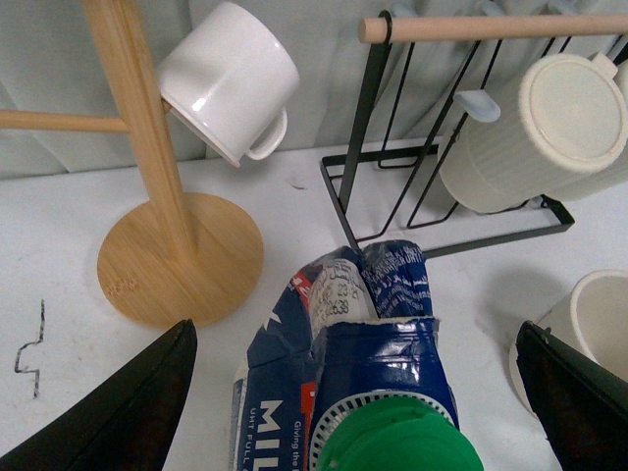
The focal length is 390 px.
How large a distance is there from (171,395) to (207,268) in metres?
0.224

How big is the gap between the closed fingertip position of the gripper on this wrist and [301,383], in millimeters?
51

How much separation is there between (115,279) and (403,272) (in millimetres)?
258

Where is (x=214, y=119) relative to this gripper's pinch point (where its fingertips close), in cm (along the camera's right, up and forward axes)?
(-6.2, 8.6, 10.5)

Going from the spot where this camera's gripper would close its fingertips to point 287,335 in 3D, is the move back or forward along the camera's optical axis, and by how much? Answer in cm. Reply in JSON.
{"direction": "forward", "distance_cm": 4.7}

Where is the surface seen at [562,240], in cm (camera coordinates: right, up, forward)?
(24.5, 0.1, 38.2)

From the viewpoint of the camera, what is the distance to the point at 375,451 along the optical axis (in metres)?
0.062

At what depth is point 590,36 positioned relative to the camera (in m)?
0.279

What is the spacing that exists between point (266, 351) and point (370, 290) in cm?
8.2

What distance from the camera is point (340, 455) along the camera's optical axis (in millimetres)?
65

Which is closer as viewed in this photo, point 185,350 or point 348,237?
point 185,350

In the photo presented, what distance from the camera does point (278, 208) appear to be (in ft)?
1.185

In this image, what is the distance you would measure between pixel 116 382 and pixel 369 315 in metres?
0.051

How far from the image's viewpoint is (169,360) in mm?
82

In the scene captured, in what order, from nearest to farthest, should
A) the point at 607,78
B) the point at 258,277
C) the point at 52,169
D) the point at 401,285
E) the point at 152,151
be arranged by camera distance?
the point at 401,285 < the point at 152,151 < the point at 607,78 < the point at 258,277 < the point at 52,169

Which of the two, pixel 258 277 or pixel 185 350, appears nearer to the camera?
pixel 185 350

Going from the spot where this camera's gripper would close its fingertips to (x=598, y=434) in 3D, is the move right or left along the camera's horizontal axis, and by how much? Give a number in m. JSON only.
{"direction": "right", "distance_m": 0.045}

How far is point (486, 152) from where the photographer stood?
253 millimetres

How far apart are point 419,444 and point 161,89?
0.661ft

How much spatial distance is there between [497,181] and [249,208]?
0.205 meters

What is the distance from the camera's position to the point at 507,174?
24.7cm

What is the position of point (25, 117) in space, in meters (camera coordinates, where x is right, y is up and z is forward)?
(-0.121, 0.052, 0.162)

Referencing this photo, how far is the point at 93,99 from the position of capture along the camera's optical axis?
0.918 feet

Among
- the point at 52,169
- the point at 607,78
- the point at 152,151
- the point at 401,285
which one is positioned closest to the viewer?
the point at 401,285

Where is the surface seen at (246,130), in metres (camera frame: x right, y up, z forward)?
(-0.039, 0.064, 0.227)

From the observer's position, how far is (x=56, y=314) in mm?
281

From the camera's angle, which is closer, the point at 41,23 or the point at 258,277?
the point at 41,23
